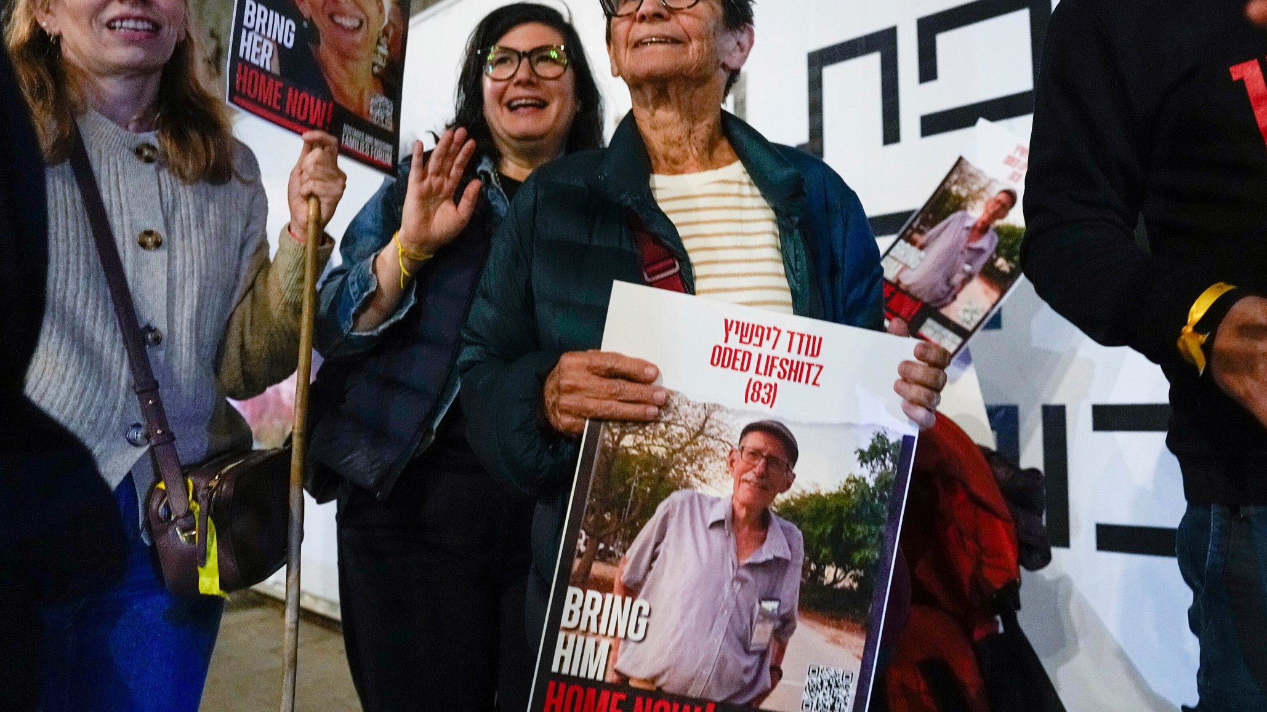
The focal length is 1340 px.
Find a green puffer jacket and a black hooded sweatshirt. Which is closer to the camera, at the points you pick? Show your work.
Green puffer jacket: at (595, 255), depth ≈ 150.4 cm
Black hooded sweatshirt: at (1216, 186), depth ≈ 128.7 cm
Depths: 128.7 < 150.4
Closer: black hooded sweatshirt
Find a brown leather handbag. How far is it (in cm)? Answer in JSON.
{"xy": [214, 480], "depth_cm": 163.2}
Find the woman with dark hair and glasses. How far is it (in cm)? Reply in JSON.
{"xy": [676, 213], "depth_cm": 155.4}
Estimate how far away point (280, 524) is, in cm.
168.6
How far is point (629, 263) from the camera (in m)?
1.507
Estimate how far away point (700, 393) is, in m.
1.364
